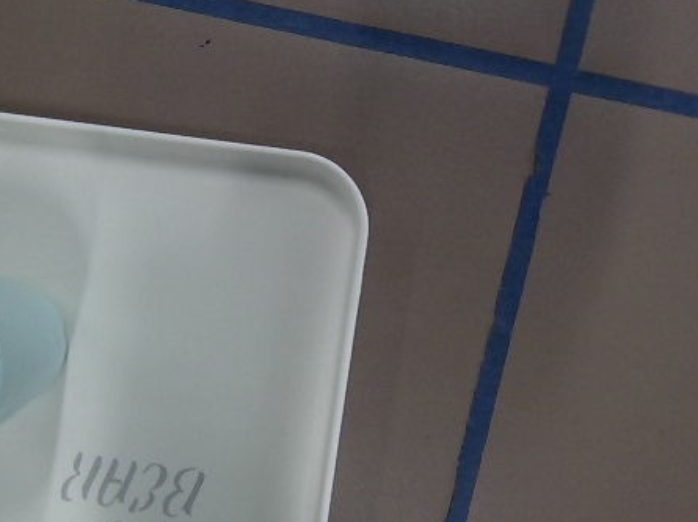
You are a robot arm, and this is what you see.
- For this image, determine the depth of the point at (295, 157).
- around 32.0 cm
- If I'm looking through this camera, how far away is the point at (151, 251)?
- around 32.6 cm
- Find the depth of the tray located at (228, 386).
- around 32.5 cm
